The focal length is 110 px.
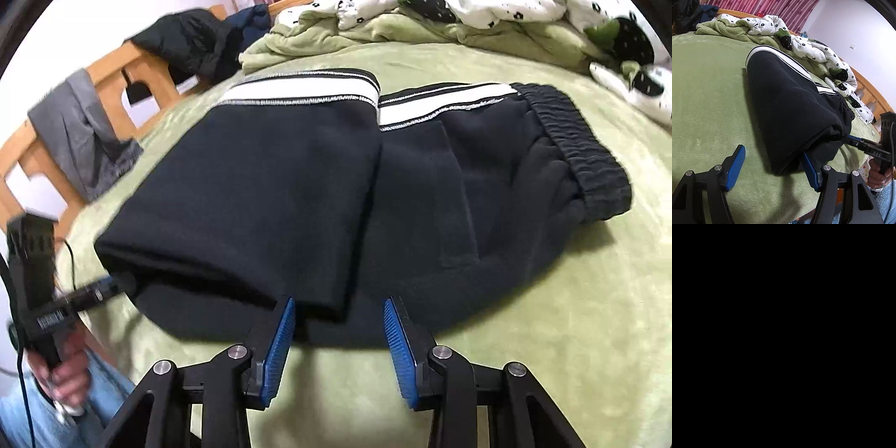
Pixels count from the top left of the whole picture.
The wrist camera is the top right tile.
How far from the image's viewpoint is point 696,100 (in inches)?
4.80

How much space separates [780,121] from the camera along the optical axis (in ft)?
0.385

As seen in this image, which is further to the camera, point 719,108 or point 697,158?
point 719,108

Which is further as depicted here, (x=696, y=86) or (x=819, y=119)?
(x=696, y=86)

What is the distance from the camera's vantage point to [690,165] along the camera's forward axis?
0.068m

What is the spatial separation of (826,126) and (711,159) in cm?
12.9

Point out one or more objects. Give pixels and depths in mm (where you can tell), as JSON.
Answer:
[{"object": "plain white wall", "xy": [859, 31]}, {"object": "wooden bed rail", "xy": [873, 93]}, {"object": "green blanket", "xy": [688, 103], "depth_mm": 110}]

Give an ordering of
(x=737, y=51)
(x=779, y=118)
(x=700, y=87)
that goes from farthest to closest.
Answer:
(x=737, y=51), (x=700, y=87), (x=779, y=118)

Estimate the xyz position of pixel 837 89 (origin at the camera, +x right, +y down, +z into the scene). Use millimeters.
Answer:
(459, -199, 815)

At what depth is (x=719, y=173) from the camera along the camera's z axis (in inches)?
2.29

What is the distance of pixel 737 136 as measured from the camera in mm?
127

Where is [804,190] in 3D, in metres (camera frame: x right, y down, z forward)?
(0.033, 0.113, 0.122)

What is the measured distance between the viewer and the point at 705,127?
4.22 inches

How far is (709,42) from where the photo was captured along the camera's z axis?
0.342m

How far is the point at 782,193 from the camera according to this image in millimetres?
105

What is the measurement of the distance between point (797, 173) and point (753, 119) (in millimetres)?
107

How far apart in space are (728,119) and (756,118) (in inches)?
1.81

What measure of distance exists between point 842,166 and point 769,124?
0.716ft
